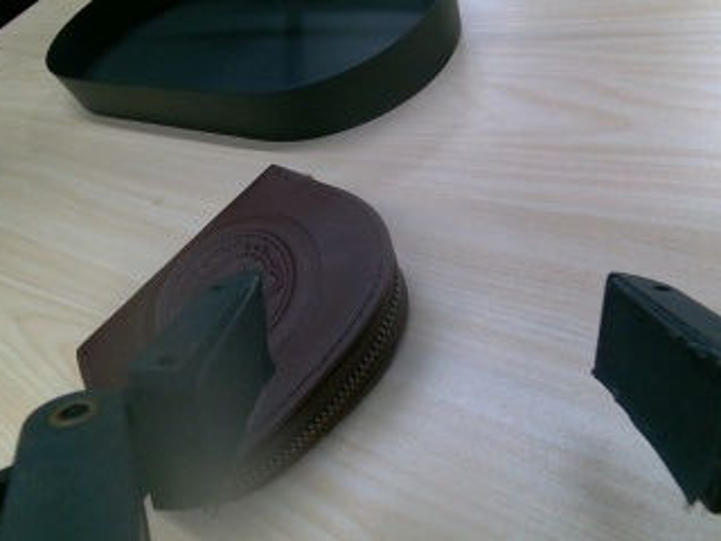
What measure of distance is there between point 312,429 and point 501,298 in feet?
0.24

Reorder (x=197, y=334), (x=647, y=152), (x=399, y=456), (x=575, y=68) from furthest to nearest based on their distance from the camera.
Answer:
(x=575, y=68) → (x=647, y=152) → (x=399, y=456) → (x=197, y=334)

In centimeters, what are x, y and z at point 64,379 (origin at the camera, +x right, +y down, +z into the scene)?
(-11.9, 4.4, 20.2)

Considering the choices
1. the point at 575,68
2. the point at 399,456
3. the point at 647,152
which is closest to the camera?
the point at 399,456

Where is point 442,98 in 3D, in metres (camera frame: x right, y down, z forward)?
(0.040, -0.083, 0.233)

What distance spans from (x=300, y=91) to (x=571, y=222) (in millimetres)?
131

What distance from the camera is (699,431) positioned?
0.224ft

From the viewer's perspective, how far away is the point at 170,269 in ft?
0.57

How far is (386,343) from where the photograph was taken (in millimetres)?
152

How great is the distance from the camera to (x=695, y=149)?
171 mm

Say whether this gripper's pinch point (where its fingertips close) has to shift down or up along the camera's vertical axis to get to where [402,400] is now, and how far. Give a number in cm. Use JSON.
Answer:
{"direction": "down", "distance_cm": 3.2}

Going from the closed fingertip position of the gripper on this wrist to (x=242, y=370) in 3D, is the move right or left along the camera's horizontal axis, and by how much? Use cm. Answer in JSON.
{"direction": "left", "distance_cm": 3.6}

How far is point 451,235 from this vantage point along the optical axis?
18.4cm

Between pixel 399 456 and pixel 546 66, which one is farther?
pixel 546 66

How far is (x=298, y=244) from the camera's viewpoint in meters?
0.16

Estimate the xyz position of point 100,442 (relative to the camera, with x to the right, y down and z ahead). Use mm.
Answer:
(-31, 21, 60)

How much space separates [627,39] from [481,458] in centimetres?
20.0

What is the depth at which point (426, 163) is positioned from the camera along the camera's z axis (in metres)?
0.21

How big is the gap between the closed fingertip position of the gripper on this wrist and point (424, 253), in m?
0.07

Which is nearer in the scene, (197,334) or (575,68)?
(197,334)

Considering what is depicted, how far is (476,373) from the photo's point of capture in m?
0.15

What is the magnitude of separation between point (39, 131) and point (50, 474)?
1.200ft

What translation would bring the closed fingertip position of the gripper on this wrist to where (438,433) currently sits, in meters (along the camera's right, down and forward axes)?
(0.008, 0.040, 0.032)

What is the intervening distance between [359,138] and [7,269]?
193mm

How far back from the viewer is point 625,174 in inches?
6.89

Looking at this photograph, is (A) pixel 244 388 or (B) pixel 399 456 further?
(B) pixel 399 456

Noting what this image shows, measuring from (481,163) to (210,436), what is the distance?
16.2cm
